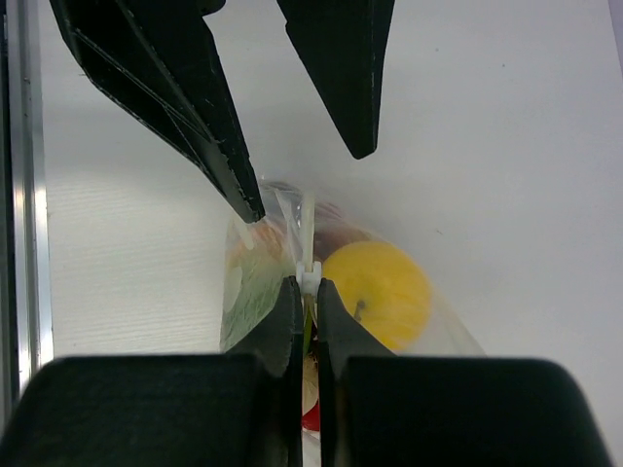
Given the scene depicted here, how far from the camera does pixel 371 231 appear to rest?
40.9cm

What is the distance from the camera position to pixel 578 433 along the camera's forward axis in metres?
0.029

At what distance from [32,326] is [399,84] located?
0.443m

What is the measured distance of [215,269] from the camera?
1.218 feet

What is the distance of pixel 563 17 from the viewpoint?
499mm

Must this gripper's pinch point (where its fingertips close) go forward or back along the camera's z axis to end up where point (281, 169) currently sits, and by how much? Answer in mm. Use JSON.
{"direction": "forward", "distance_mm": 246}

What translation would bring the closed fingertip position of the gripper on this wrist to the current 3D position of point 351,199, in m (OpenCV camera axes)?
(0.041, -0.060, 0.259)

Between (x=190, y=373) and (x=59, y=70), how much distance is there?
1.437 ft

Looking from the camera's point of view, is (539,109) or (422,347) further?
(539,109)

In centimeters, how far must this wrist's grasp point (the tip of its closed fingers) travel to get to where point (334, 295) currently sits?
2.8

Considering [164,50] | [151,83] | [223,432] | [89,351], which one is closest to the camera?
[223,432]

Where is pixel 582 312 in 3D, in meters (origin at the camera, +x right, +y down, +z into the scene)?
(0.322, 0.090, 0.454)

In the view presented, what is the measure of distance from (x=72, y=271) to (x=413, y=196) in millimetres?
349

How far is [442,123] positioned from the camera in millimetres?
443

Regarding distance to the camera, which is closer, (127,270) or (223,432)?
(223,432)

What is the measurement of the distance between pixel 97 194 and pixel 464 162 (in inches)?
15.42

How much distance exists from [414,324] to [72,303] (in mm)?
299

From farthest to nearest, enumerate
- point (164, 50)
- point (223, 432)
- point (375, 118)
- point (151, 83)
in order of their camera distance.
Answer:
point (375, 118) > point (151, 83) > point (164, 50) > point (223, 432)

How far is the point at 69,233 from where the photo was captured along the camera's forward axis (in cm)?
34.7

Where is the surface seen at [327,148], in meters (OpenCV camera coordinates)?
(0.013, -0.096, 0.409)

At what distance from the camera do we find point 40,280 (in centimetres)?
33.8

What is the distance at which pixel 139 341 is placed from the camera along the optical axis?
0.350 meters

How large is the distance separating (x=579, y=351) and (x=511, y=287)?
0.117 m

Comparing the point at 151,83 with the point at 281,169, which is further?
the point at 281,169

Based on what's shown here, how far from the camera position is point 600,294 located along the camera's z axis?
0.462m

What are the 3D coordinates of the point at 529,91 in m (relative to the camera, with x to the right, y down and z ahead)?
(0.268, -0.183, 0.474)

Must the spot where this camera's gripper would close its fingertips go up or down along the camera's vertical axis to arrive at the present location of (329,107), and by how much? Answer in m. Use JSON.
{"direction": "up", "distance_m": 0.075}
